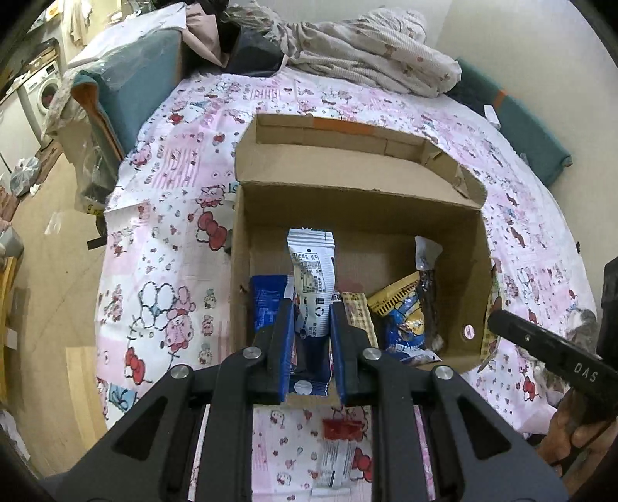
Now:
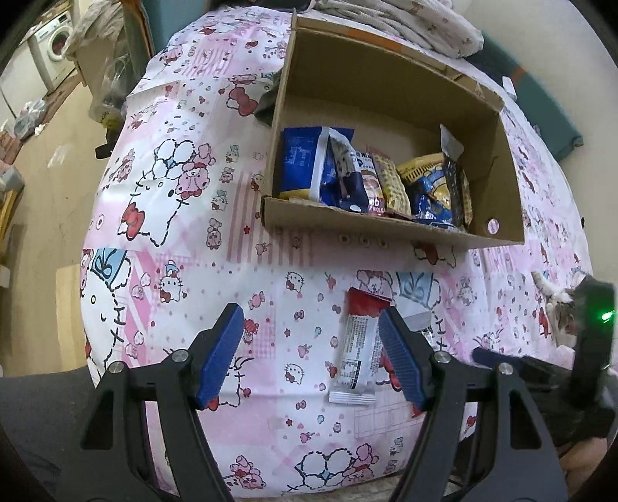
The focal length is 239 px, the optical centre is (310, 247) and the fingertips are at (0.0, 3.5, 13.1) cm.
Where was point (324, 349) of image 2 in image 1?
[306, 461]
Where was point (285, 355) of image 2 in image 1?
[275, 467]
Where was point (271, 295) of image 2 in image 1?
[259, 429]
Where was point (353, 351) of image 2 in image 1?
[328, 464]
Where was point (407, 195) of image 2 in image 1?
[376, 334]
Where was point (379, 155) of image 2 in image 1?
[349, 293]
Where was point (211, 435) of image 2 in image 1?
out of view
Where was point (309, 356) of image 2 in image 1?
[294, 467]
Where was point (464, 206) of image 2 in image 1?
[439, 316]
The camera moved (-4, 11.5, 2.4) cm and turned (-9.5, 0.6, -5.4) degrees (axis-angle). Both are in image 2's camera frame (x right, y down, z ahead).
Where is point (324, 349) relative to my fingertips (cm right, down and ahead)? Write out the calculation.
Match in image 1: (306, 461)
Lens distortion: too large to triangulate
Depth by eye ≈ 19.7 cm
Right of the camera ≈ 1.3 cm
Down from the camera ≈ 9.0 cm
Offset = (right, down, depth) − fingertips = (1.3, 9.0, 19.7) − (0.0, 3.5, 13.1) = (1.3, 5.5, 6.6) cm
Between the fingers? no
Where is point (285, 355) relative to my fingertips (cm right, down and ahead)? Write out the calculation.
Match in image 1: (275, 467)
Lens distortion: too large to triangulate
Depth by eye ≈ 18.8 cm
Right of the camera ≈ -2.1 cm
Down from the camera ≈ 9.2 cm
Offset = (right, down, depth) − fingertips = (-2.1, 9.2, 18.8) − (0.0, 3.5, 13.1) = (-2.1, 5.7, 5.7) cm
Between the fingers? no
